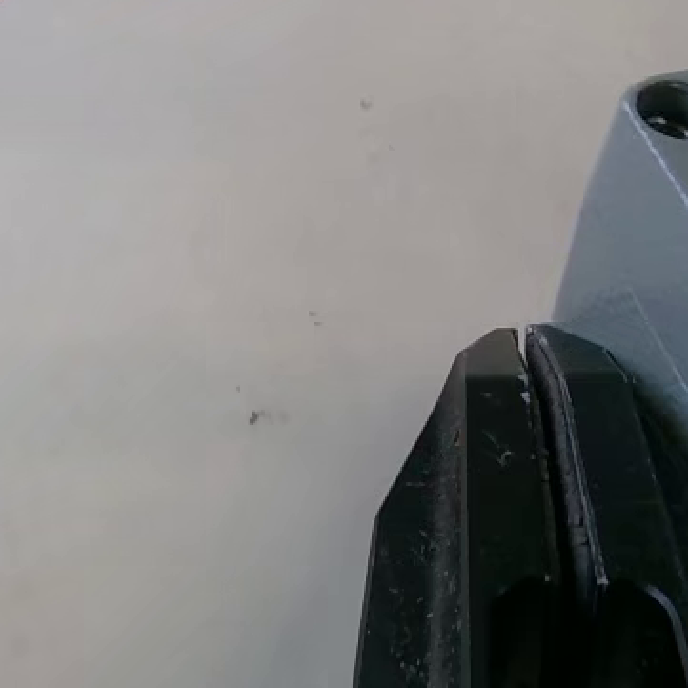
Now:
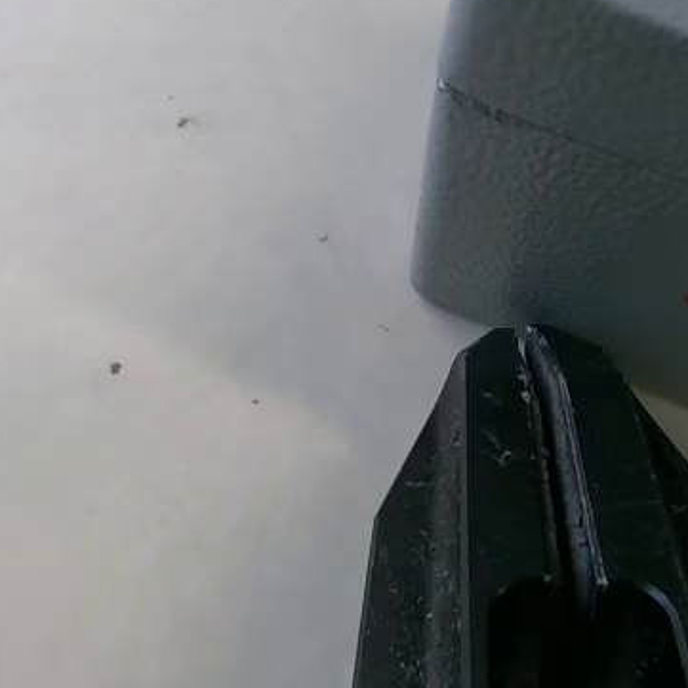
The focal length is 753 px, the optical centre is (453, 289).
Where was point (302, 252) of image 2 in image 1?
hidden
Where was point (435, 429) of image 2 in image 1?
on the gripper
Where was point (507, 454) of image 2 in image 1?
on the gripper
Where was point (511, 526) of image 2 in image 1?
on the gripper
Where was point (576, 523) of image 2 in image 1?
on the gripper
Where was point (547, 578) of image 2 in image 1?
on the gripper
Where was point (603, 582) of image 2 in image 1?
on the gripper
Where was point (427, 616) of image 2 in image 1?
on the gripper
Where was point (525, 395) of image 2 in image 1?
on the gripper
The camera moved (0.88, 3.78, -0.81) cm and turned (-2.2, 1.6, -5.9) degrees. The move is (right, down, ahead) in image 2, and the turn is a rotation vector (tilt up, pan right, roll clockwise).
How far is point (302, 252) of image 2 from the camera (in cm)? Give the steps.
In image 1: hidden, so can't triangulate
Estimated depth ≈ 10.5 cm
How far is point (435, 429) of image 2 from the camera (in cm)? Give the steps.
In image 1: it moves with the camera, so can't triangulate
Estimated depth ≈ 7.7 cm
